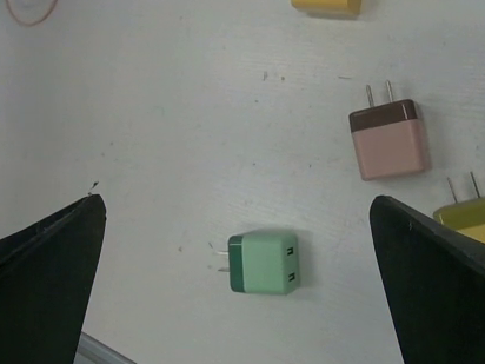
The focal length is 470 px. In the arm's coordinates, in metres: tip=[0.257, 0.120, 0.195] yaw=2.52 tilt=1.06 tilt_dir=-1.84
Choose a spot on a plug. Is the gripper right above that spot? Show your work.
Plug: pixel (390, 138)
Spot straight below the gripper: (385, 196)
Offset right in the image ≈ 0.012 m
Offset up in the image ≈ 0.035 m
Image right, in the arm's axes = (cos(yaw), sin(yaw)) = (cos(2.52), sin(2.52)) = (-0.813, 0.582)
Image up, in the arm's axes = (-sin(yaw), cos(yaw)) = (-0.582, -0.813)
Move = offset right × image right + offset up × image up = 0.012 × (-0.813, 0.582) + 0.035 × (-0.582, -0.813) = (-0.030, -0.021) m
New position = tip + move = (0.257, 0.120) + (-0.030, -0.021) = (0.227, 0.099) m
Length of the move = √((-0.030)² + (-0.021)²) = 0.037 m
Lined up (within 0.02 m)? 0.037 ≥ 0.02, so no
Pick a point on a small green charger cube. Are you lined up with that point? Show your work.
Small green charger cube: pixel (264, 256)
Spot straight below the gripper: (385, 196)
Offset right in the image ≈ -0.076 m
Offset up in the image ≈ -0.041 m
Image right, in the arm's axes = (cos(yaw), sin(yaw)) = (cos(2.52), sin(2.52)) = (-0.813, 0.582)
Image up, in the arm's axes = (-sin(yaw), cos(yaw)) = (-0.582, -0.813)
Move = offset right × image right + offset up × image up = -0.076 × (-0.813, 0.582) + (-0.041) × (-0.582, -0.813) = (0.086, -0.011) m
New position = tip + move = (0.257, 0.120) + (0.086, -0.011) = (0.343, 0.109) m
Length of the move = √(0.086² + (-0.011)²) = 0.087 m
Lined up (within 0.02 m)? 0.087 ≥ 0.02, so no
